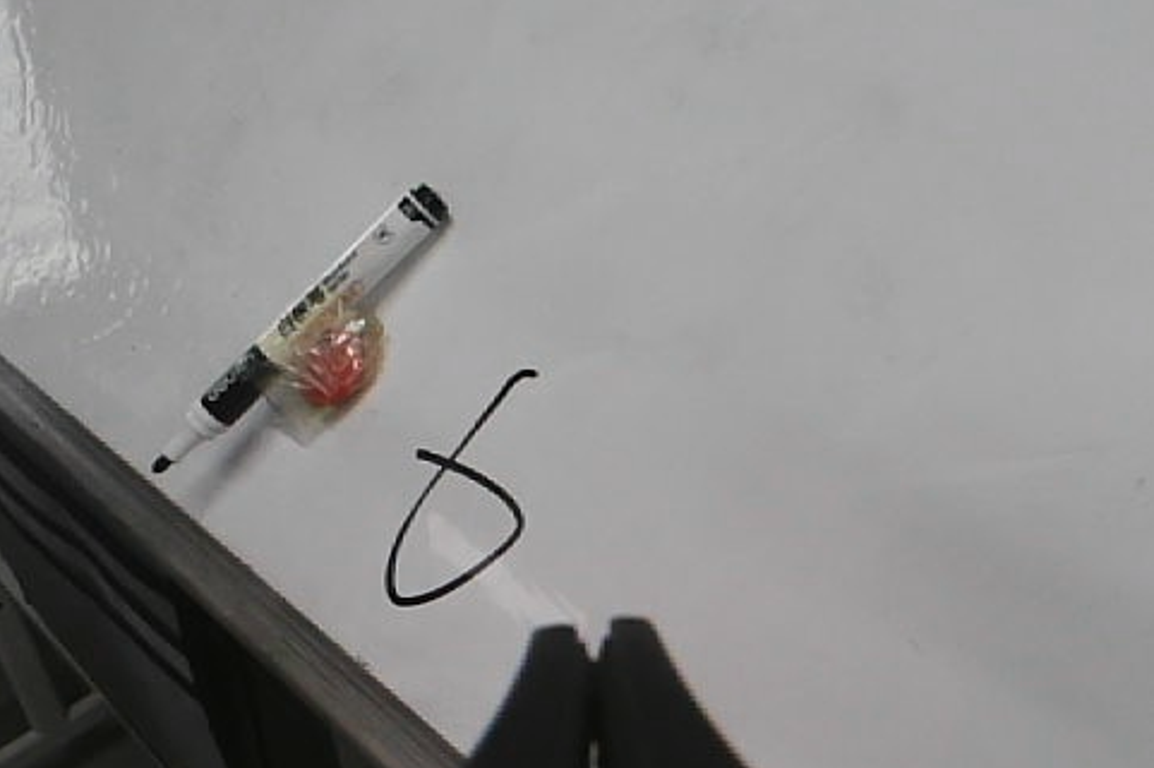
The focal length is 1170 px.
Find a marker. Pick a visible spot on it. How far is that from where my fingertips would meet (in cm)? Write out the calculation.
Where the fingertips would meet: pixel (609, 706), depth ≈ 11.7 cm
Marker: pixel (418, 214), depth ≈ 40.6 cm
Forward = object depth − fingertip depth = 40.6 − 11.7 = 28.9 cm
Right of the fingertips ≈ -6.4 cm
Down from the fingertips ≈ -9.1 cm
Total distance = √(forward² + right² + down²) = √(28.9² + (-6.4)² + (-9.1)²) = 31.0 cm
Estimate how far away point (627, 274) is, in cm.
36.7
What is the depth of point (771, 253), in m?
0.341
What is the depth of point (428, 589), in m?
0.369
